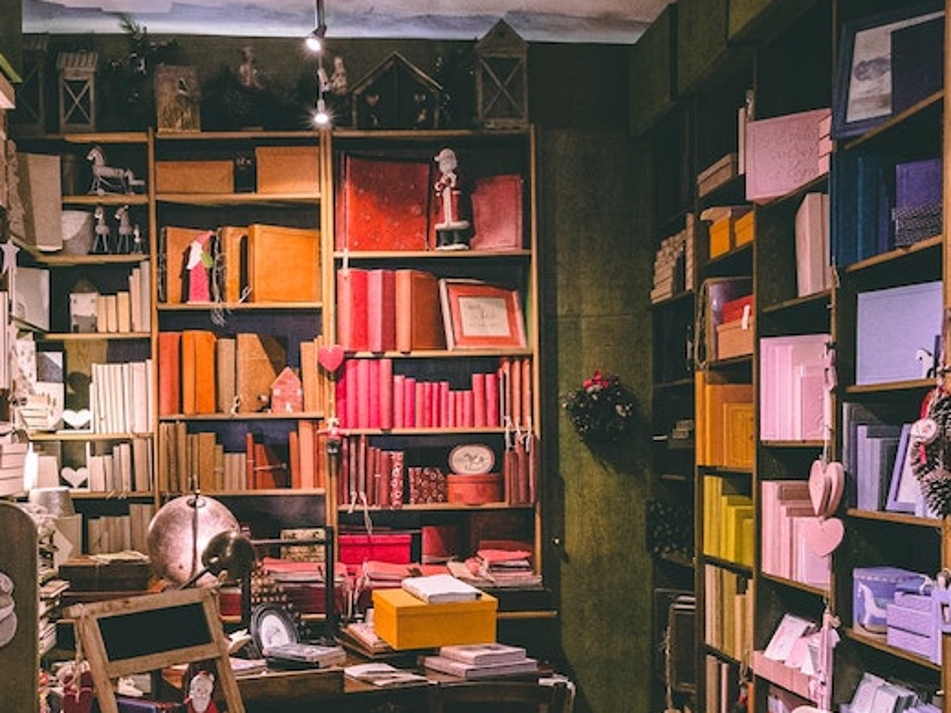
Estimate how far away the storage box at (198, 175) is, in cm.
544.9
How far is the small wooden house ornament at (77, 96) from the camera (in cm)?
535.5
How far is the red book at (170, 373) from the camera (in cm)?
551.2
